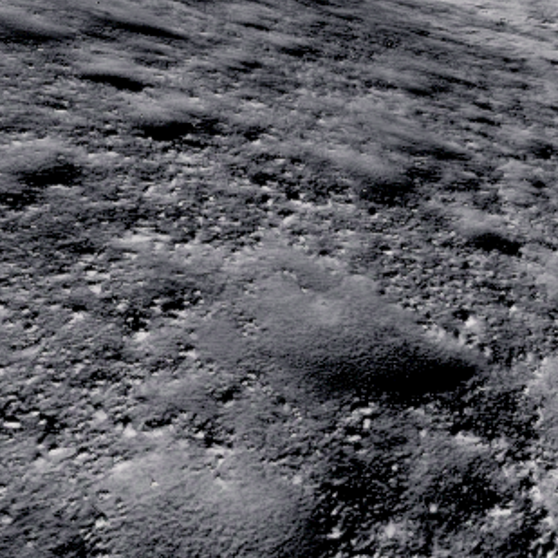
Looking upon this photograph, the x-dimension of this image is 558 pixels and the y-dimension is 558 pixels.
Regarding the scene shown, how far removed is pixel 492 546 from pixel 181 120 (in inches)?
168

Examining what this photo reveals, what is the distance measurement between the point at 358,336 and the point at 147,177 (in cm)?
206

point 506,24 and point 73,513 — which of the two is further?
point 506,24

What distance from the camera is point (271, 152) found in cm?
557

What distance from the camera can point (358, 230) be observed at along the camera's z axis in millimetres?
4897

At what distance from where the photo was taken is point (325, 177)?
549 cm

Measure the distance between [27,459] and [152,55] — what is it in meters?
5.25

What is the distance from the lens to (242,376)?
3.32 meters

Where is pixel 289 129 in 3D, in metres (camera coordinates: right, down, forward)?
(0.13, -1.67, 6.16)

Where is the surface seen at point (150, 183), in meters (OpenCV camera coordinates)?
(-0.97, -0.77, 4.51)

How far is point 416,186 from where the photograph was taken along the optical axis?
5966mm

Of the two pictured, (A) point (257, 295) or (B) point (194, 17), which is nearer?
(A) point (257, 295)

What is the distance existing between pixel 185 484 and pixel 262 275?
1585mm

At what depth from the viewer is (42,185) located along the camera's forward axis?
4.10m

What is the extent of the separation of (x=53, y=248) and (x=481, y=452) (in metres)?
2.76

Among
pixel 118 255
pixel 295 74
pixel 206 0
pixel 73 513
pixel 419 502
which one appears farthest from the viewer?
pixel 206 0

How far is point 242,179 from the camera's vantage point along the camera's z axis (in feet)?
16.4

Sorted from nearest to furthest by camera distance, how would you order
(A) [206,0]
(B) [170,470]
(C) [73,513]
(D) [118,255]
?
1. (C) [73,513]
2. (B) [170,470]
3. (D) [118,255]
4. (A) [206,0]

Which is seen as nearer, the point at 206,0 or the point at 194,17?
the point at 194,17

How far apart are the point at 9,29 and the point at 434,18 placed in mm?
12472

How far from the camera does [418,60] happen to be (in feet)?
34.8

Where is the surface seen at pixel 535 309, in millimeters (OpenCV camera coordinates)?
(2137, 230, 4743)

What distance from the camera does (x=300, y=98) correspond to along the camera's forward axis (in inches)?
277
